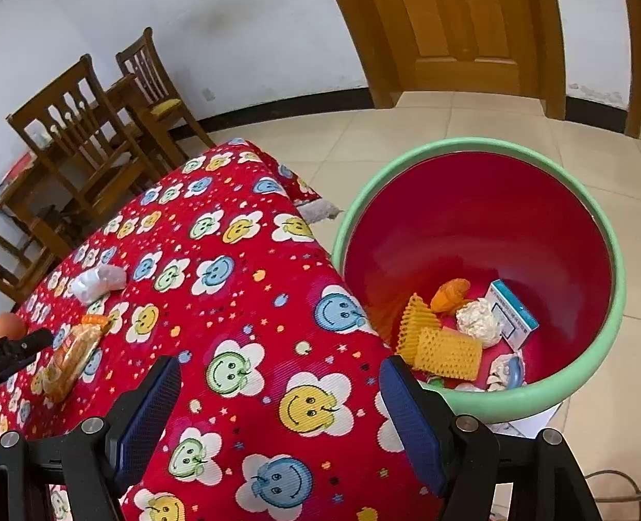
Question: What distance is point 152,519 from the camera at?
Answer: about 0.115 m

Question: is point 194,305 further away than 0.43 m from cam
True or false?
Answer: false

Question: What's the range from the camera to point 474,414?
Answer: about 0.140 m

